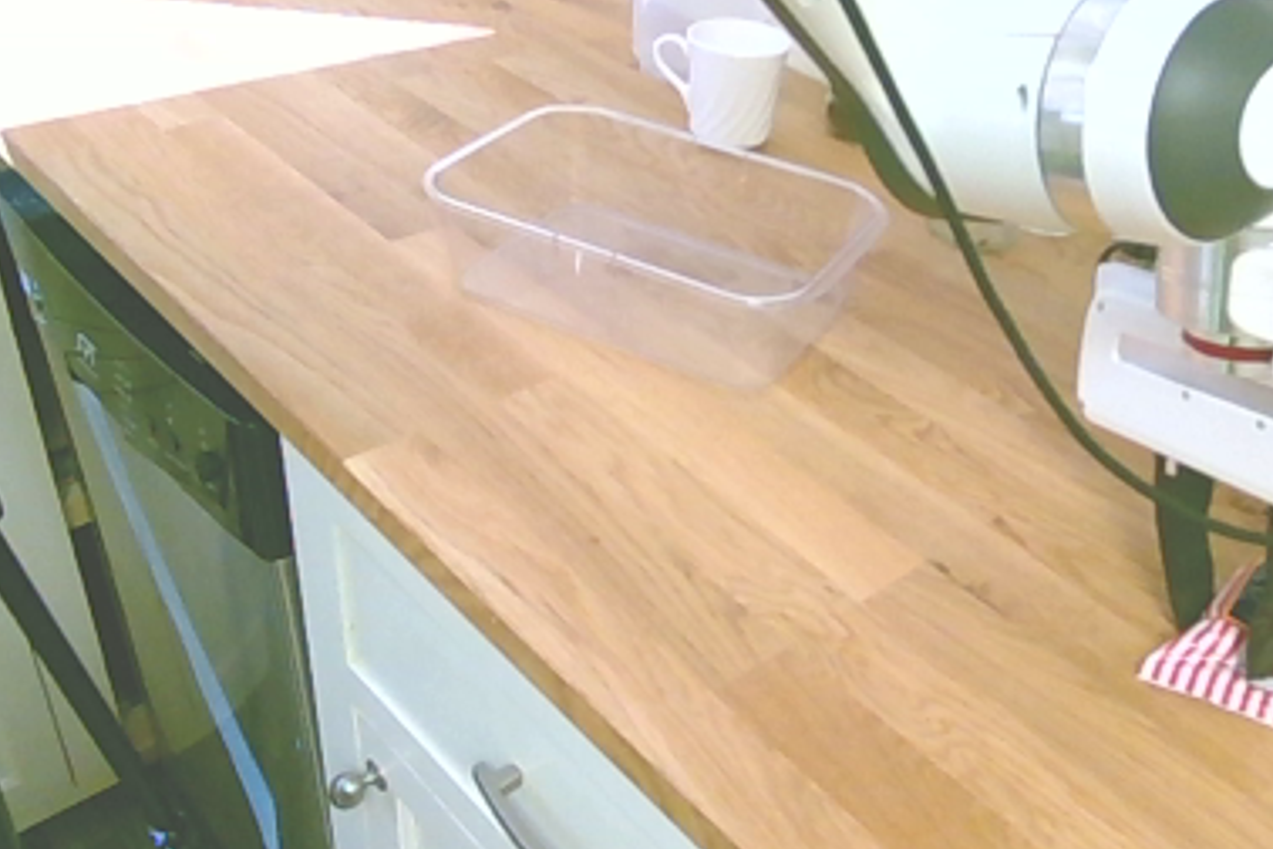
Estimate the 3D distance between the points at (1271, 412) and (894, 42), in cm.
22.6
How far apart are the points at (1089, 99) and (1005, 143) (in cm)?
4.0
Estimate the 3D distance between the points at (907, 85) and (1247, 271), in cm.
15.6
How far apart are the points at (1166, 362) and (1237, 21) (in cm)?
20.9
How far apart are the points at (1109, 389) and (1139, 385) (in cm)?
2.3
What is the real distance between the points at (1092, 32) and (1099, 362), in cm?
23.0
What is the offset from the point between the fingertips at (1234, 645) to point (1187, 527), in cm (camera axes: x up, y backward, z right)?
5.7, 0.0, -2.3
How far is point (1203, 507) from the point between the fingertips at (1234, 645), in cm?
6.9
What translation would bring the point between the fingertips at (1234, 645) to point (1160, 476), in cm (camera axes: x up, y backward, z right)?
8.2, -0.4, -3.5
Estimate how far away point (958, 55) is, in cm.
49.6
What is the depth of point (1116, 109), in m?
0.44
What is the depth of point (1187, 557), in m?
0.64
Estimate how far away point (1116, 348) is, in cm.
63.9
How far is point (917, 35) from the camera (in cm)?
50.2
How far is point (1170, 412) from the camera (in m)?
0.61
